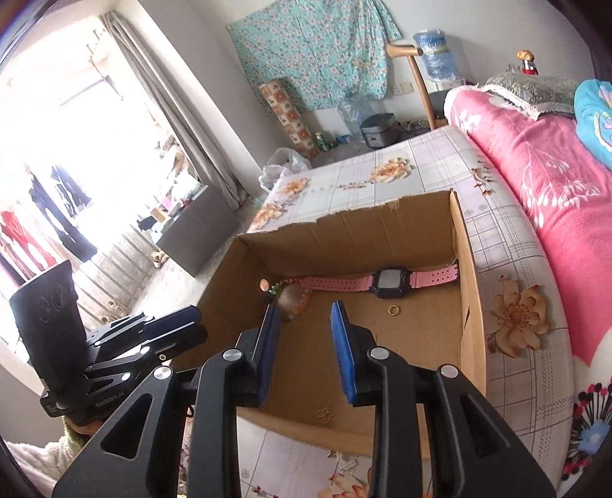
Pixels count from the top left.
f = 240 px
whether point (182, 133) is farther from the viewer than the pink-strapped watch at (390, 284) Yes.
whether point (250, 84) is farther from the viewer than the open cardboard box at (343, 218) Yes.
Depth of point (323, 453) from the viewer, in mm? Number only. 185
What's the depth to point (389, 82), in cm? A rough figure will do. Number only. 142
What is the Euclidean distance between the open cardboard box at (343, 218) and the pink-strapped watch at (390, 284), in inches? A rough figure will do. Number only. 4
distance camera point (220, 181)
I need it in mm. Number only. 1780
